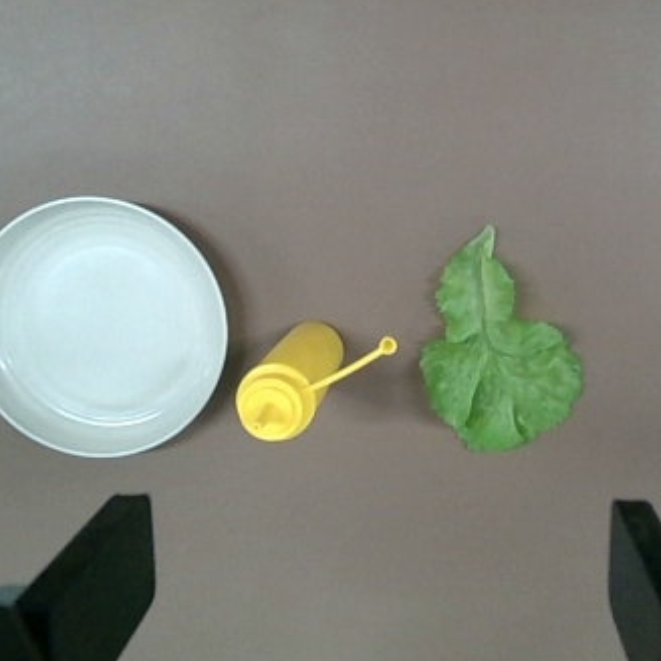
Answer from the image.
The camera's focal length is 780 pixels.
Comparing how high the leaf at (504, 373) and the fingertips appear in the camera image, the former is higher.
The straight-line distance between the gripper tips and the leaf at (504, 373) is 43.8 cm.
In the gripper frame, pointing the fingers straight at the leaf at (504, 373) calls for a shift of 6.4 cm to the right and 9.6 cm down.
